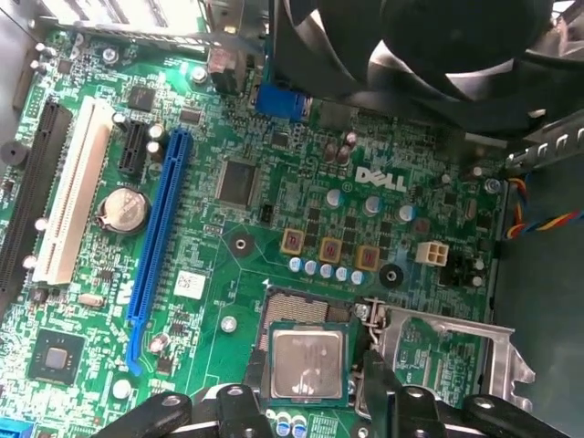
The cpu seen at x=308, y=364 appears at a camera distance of 6.5 inches.
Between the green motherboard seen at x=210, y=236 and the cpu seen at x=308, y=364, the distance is 3.0 inches.
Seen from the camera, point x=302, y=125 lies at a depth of 7.2 inches.
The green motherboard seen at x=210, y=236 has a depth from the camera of 6.9 inches.
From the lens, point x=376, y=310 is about 6.8 inches away.
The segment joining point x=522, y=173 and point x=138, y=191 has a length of 7.3 inches.
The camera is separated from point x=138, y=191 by 6.7 inches.
